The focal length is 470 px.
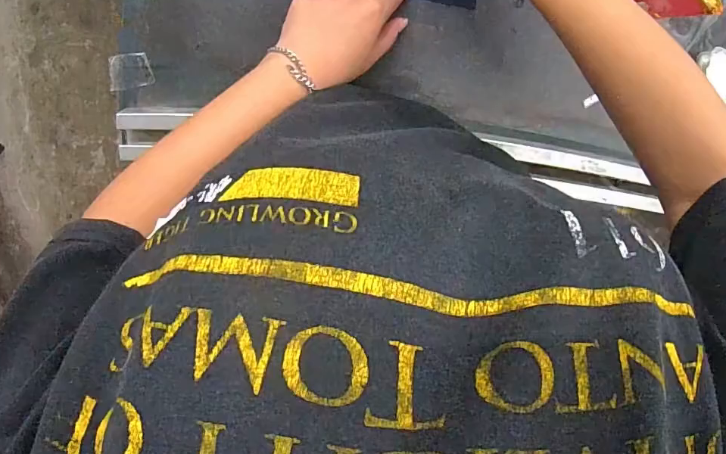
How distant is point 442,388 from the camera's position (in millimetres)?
151

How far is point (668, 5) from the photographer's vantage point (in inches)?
14.81

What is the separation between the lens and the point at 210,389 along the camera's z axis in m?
0.139

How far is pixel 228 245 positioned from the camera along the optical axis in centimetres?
17.2

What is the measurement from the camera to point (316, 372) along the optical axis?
0.148 metres

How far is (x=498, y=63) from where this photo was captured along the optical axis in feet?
1.439

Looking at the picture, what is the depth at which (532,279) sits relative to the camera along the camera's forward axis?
17.2 cm

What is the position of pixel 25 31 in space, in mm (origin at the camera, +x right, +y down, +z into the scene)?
(-965, -590, 995)

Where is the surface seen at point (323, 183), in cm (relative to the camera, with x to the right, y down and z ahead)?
(-1.6, -1.8, 19.1)

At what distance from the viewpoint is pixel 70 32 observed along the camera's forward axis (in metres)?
1.025

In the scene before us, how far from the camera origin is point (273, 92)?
0.323 m

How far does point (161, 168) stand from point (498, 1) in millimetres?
348

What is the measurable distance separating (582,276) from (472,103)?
1.059 ft

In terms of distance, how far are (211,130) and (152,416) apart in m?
0.226

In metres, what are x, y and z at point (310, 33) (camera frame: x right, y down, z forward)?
(-0.040, -0.154, 0.344)
